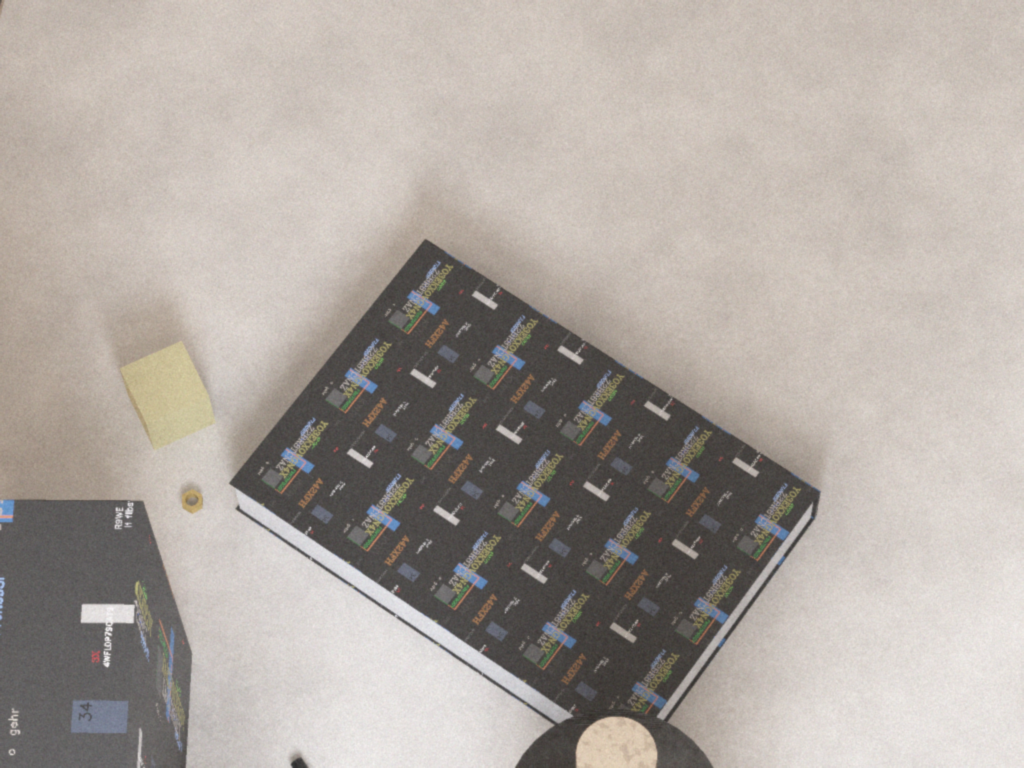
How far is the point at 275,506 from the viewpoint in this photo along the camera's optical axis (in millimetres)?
1577

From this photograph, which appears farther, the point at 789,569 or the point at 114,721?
the point at 789,569

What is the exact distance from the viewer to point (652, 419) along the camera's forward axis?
1591 millimetres

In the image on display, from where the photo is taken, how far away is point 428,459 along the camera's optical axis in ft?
5.201

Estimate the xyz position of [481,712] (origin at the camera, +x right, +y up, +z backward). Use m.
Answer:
(-0.014, -0.155, -1.570)

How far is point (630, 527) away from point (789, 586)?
0.280 ft

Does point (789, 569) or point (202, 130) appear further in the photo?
point (202, 130)

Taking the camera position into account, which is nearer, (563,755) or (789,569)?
(563,755)

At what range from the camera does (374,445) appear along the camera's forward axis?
158.9 centimetres

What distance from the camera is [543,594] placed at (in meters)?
1.557

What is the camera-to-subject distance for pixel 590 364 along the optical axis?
1.604 meters

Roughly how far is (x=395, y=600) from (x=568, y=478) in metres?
0.100

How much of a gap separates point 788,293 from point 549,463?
162 millimetres

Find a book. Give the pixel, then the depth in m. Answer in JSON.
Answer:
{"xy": [524, 497], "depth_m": 1.576}

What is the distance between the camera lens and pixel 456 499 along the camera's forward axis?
1577 mm

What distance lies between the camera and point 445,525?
1571 millimetres

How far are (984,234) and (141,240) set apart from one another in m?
0.422

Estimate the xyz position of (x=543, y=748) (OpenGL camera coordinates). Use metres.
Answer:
(0.012, -0.143, -1.304)
